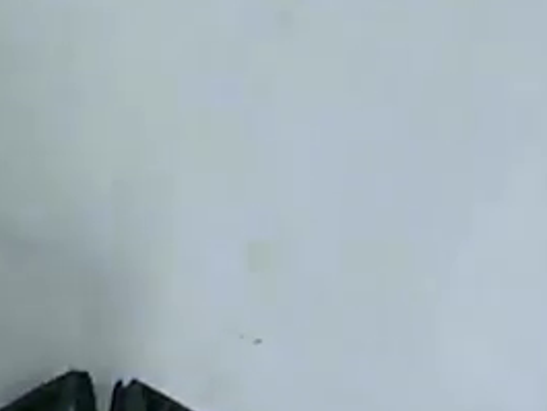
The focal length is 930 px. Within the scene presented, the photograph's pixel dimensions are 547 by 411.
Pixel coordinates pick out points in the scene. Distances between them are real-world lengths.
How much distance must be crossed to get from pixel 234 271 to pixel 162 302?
1.2cm

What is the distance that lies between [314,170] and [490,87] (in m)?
0.030

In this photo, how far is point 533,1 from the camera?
14.9 centimetres

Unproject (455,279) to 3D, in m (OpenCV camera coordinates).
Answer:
(0.029, 0.012, 0.155)

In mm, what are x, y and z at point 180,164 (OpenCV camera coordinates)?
(-14, -6, 139)

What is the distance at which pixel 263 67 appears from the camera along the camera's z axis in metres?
0.140

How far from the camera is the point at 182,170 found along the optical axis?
139mm

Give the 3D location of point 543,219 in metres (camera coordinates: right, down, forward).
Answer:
(0.043, 0.003, 0.157)

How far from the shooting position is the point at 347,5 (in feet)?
0.467

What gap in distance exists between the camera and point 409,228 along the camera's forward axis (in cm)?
15.1

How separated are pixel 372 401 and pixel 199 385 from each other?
3.0 cm

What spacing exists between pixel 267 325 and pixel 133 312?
0.022 m

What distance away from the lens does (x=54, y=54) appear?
13.1 centimetres

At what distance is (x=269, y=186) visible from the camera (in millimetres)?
143

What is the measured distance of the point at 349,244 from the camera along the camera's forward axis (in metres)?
0.149

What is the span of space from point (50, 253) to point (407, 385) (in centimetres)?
6.3

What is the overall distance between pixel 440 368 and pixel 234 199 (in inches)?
1.84

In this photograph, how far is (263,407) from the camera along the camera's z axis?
5.86 inches
